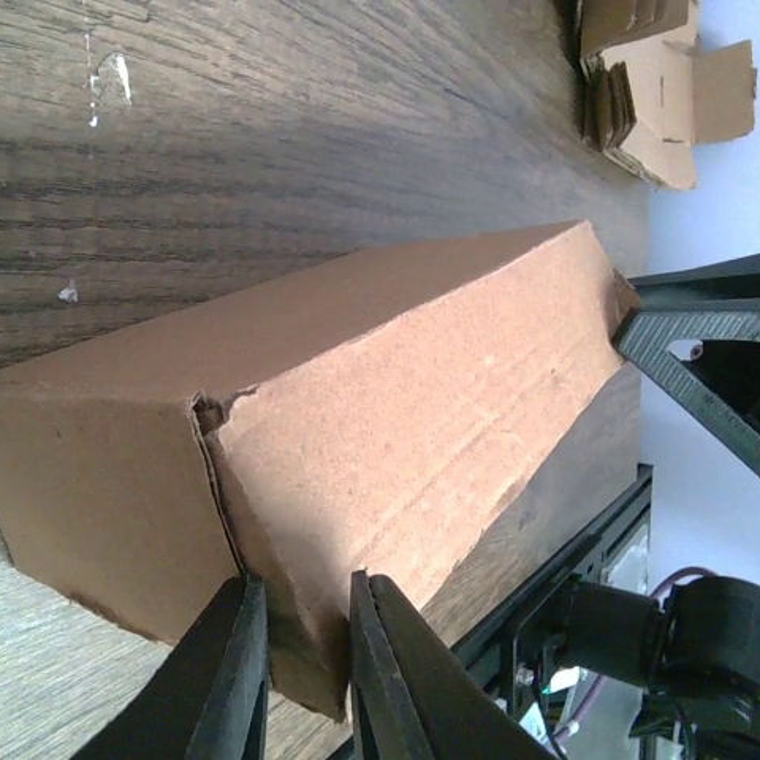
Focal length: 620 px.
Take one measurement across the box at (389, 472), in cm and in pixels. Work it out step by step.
True size ≈ 14.9 cm
Edges: (46, 583), (581, 410)
Size in the image = √((581 - 46)² + (583 - 410)²) = 562 px
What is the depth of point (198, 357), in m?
0.12
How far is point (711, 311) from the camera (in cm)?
19.3
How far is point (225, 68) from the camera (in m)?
0.20
